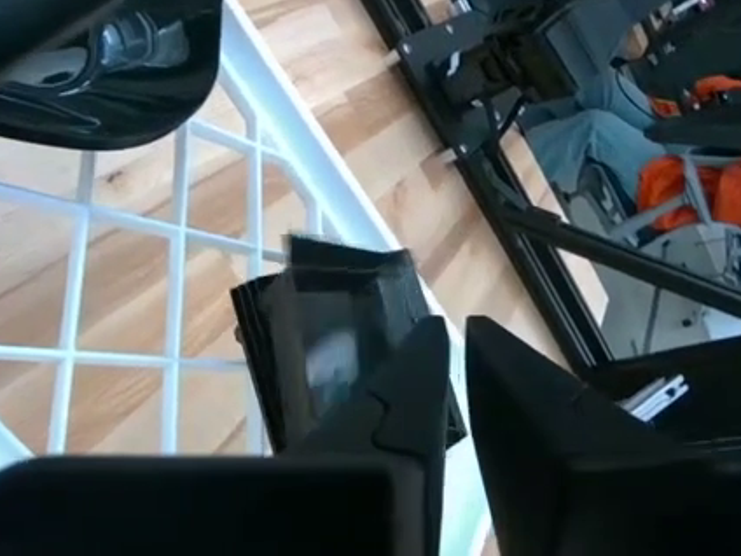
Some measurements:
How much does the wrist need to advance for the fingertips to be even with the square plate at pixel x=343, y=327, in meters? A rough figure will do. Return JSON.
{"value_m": 0.04}
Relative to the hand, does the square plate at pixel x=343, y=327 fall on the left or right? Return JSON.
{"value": "left"}
